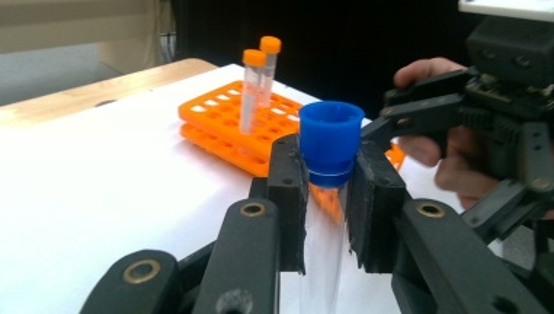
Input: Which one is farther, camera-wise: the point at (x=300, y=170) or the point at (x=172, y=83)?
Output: point at (x=172, y=83)
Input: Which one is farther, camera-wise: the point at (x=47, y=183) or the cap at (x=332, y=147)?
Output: point at (x=47, y=183)
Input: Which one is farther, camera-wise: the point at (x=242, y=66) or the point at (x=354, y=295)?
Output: point at (x=242, y=66)
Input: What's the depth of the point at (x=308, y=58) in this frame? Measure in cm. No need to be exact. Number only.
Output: 120
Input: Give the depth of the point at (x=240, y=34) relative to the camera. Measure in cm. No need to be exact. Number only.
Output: 138
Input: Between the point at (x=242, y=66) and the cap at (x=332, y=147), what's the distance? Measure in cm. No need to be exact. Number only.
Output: 143
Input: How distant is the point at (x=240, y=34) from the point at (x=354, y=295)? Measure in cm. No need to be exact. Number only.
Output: 131
